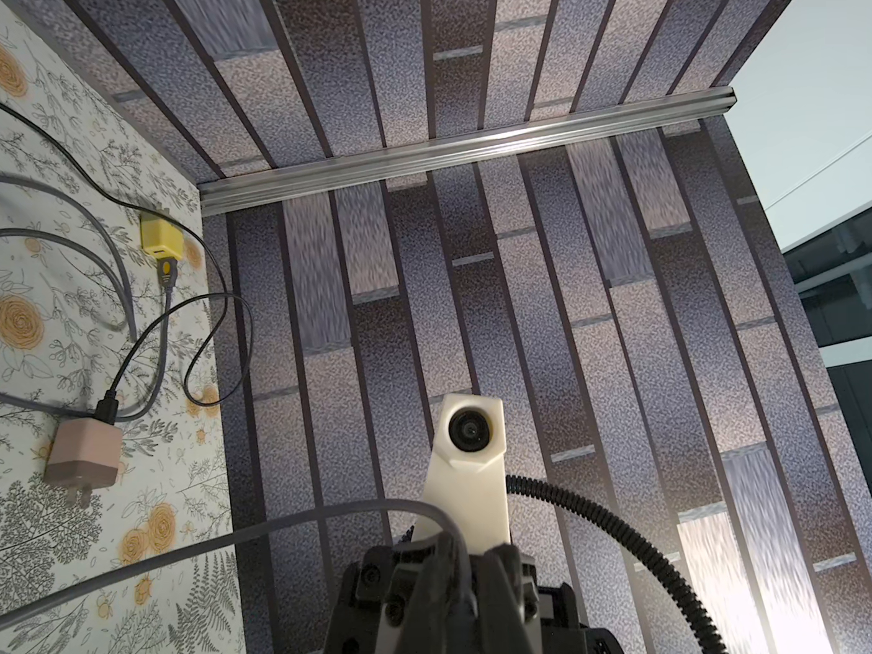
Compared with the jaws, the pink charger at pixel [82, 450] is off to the left.
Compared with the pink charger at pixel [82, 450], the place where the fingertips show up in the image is lower.
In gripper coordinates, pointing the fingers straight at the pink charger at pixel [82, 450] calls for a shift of 28.4 cm left and 12.7 cm down.
